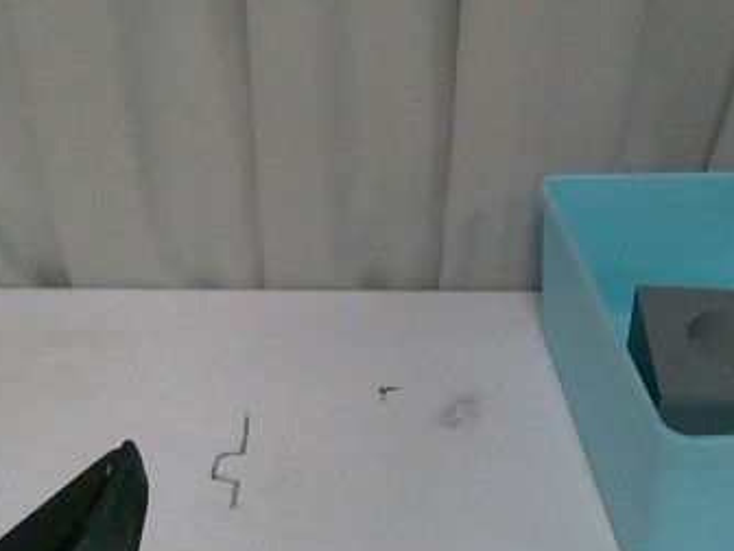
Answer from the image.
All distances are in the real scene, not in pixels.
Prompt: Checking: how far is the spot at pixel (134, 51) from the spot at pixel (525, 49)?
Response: About 22.3 cm, straight-line.

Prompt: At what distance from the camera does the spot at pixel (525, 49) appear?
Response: 48.7 cm from the camera.

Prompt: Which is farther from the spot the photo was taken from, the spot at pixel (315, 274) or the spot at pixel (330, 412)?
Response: The spot at pixel (315, 274).

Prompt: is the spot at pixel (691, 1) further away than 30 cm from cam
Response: Yep.

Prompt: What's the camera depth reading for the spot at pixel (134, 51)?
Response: It's roughly 50.4 cm from the lens.

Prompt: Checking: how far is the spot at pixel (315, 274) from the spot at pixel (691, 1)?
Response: approx 29.3 cm

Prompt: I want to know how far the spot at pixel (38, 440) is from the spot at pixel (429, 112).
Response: Roughly 29.2 cm in a straight line.

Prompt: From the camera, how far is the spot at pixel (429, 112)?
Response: I'd estimate 52.5 cm.

